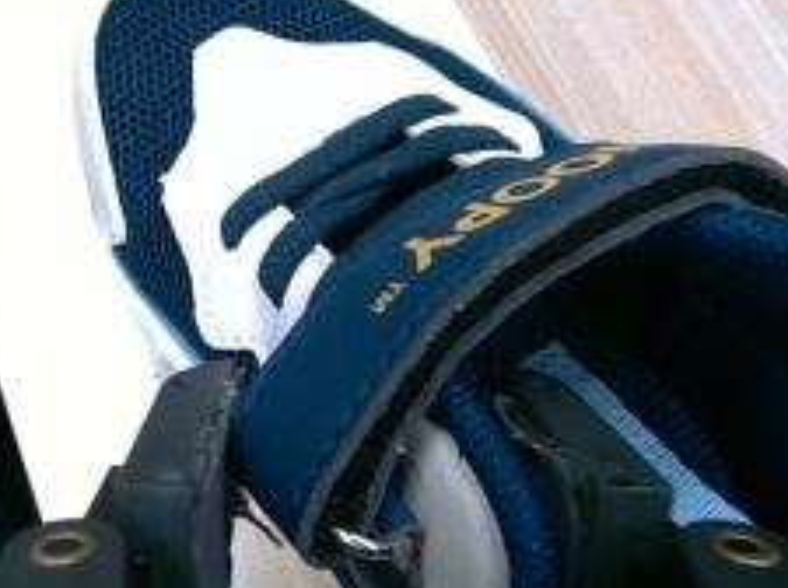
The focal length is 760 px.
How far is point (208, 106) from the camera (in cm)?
13.5
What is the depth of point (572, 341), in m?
0.119
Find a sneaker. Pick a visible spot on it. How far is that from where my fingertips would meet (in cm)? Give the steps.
Where the fingertips would meet: pixel (353, 421), depth ≈ 11.2 cm
Sneaker: pixel (337, 155), depth ≈ 12.6 cm
Ahead = object depth − fingertip depth = 12.6 − 11.2 = 1.4 cm
Right of the fingertips ≈ -0.1 cm
Down from the fingertips ≈ -4.3 cm
Straight-line distance = √(ahead² + right² + down²) = √(1.4² + (-0.1)² + (-4.3)²) = 4.5 cm
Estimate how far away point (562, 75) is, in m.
0.188
